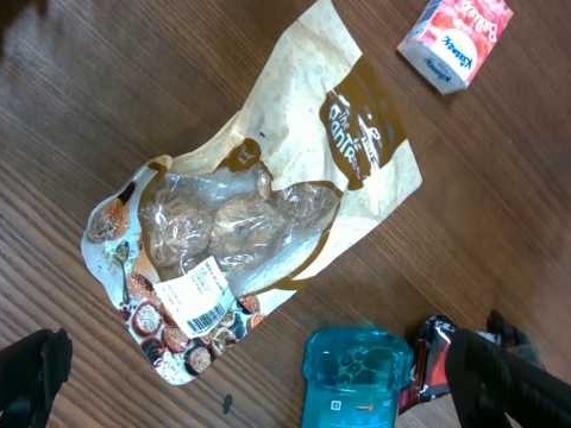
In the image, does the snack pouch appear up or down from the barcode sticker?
up
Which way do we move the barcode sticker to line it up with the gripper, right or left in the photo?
right
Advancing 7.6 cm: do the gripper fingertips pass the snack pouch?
no
